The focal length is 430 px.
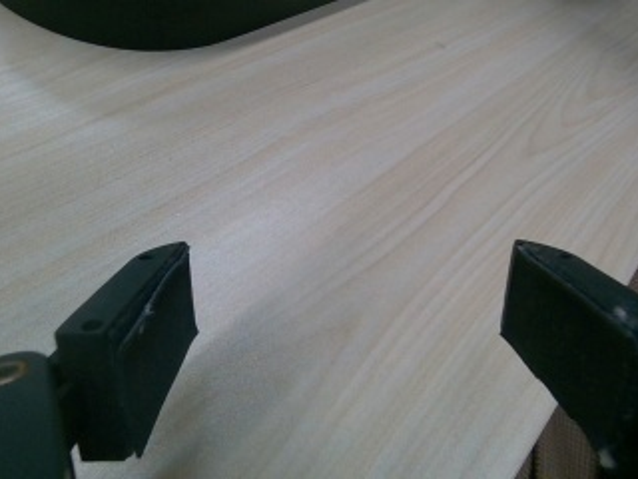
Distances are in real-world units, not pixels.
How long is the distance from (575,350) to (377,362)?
0.077m

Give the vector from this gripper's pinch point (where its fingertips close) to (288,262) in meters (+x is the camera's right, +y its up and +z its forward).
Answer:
(-0.018, -0.001, 0.042)

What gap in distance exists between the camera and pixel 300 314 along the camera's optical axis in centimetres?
14.7

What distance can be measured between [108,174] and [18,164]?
0.029 metres

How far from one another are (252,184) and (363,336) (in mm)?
71

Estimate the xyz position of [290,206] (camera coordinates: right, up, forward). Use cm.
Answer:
(-1.1, 1.3, 16.7)

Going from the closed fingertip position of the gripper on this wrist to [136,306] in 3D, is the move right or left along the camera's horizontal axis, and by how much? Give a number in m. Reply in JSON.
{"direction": "left", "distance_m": 0.037}

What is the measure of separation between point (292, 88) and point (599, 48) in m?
0.237

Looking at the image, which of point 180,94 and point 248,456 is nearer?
point 248,456

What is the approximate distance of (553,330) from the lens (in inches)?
3.24

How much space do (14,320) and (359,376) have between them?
10.6cm

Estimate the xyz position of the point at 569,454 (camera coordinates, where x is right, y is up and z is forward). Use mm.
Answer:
(88, -75, 153)

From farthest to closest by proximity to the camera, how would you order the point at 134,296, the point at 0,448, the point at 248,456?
1. the point at 248,456
2. the point at 134,296
3. the point at 0,448

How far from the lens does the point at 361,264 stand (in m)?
0.163

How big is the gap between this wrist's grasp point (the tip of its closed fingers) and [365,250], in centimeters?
5.5

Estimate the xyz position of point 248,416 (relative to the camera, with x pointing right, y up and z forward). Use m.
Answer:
(-0.021, -0.052, 0.127)

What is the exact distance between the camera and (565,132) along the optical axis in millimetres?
241

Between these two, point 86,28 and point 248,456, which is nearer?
point 248,456

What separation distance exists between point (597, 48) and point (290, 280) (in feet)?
0.947

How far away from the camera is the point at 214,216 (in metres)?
0.156

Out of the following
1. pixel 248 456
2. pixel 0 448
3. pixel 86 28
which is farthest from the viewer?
pixel 86 28

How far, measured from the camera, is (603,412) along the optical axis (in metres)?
0.071

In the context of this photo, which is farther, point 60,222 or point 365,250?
point 365,250

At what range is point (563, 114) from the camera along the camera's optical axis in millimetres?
249

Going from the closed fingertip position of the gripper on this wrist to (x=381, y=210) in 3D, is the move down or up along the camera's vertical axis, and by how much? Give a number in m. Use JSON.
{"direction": "up", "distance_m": 0.019}

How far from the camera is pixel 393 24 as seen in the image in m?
0.248

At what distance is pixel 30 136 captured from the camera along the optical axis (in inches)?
5.97
